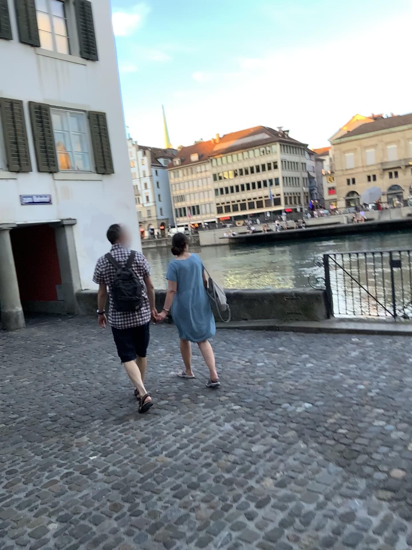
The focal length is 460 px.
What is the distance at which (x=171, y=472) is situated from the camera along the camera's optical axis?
2.94 metres

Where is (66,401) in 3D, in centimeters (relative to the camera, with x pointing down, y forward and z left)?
(130, 449, 136)

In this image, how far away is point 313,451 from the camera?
303 centimetres

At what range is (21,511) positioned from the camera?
8.70ft

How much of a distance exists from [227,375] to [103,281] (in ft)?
5.67

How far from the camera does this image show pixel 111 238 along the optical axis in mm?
4168

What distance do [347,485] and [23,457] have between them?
2.28 meters

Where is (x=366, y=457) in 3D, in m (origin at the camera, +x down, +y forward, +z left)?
(1.18, 2.88, -1.02)

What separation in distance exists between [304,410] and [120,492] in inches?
65.3

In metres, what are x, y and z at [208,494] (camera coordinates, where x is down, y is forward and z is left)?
(1.30, 2.64, -0.02)

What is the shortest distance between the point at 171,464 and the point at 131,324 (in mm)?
1434

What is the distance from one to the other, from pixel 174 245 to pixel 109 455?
7.10 feet

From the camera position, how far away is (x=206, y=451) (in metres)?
3.20

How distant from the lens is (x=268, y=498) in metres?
2.54

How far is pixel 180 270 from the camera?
466cm

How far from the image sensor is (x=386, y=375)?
4.43m

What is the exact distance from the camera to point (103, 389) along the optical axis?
4.80 m
